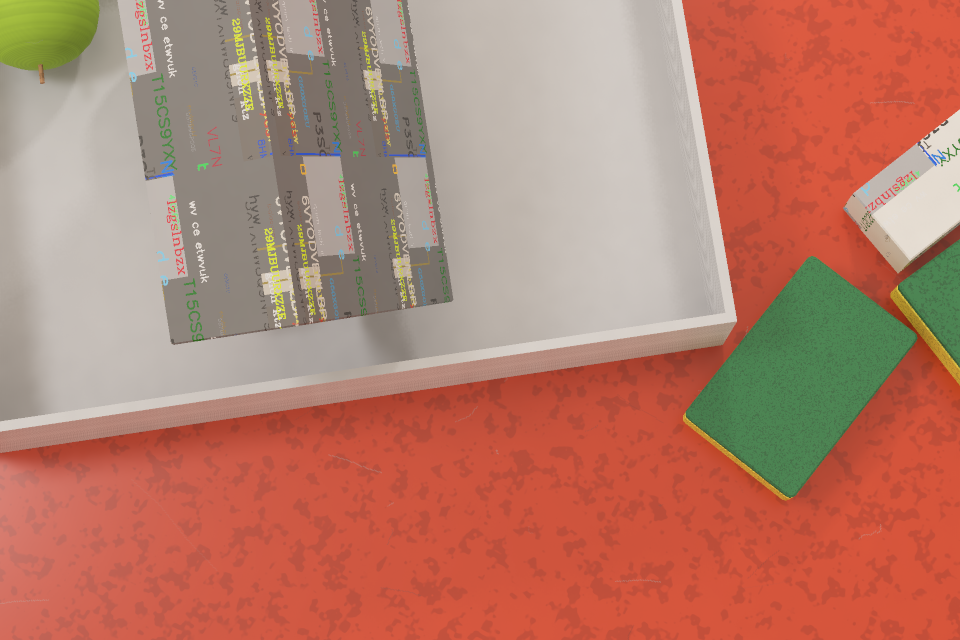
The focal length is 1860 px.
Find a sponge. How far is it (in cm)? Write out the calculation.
Pixel: (799, 378)
Edges: (734, 461), (865, 295)
Apparent size = sqrt((865 - 734)^2 + (461 - 295)^2) = 211 px
Real size: about 11.1 cm
Distance = focal length * real size / apparent size = 1860 * 11.1 / 211 = 97.8 cm
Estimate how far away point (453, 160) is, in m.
1.010
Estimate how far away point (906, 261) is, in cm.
96.7
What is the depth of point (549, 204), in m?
1.004
